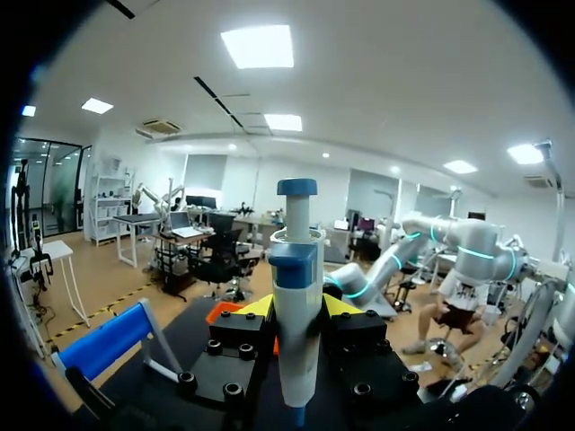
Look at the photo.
distance from camera to the pipette at (296, 297) ... 8 centimeters.
the point at (336, 235) camera depth ... 510 centimeters.
farther target (the point at (214, 135), the point at (134, 249)) ... The point at (214, 135).
depth reading for the point at (271, 136) ... 362 centimeters.
the point at (165, 285) depth (from camera) ... 193 centimeters.
est. distance the point at (134, 249) to the pipette at (296, 297) ... 334 centimeters.
front-most of the point at (423, 255), the point at (185, 163) ... The point at (423, 255).
